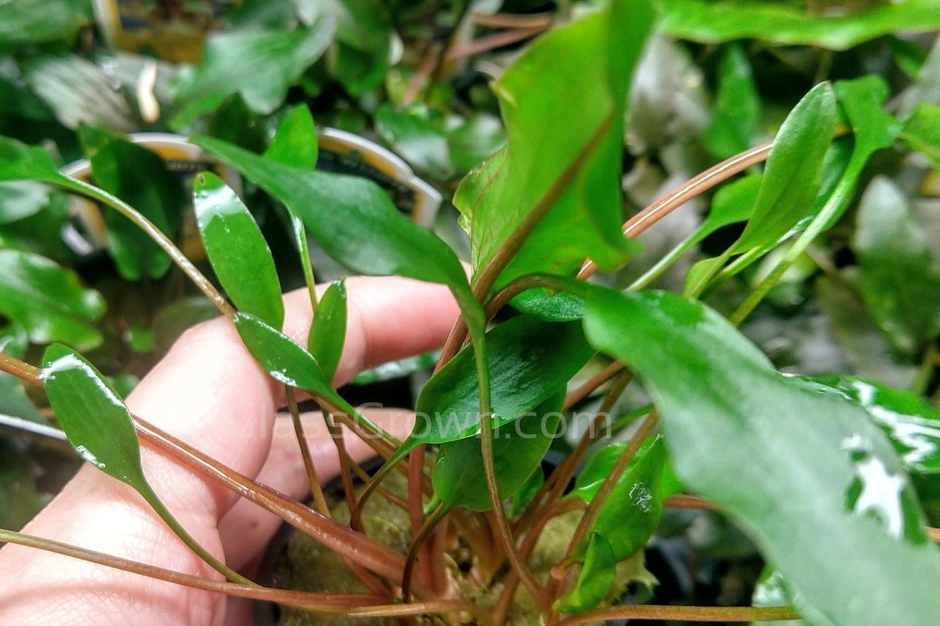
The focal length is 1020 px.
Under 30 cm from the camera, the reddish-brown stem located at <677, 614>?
Yes.
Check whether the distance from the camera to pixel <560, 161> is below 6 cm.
No.
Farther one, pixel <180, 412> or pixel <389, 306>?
Pixel <389, 306>.
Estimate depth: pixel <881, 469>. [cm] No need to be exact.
9 cm.
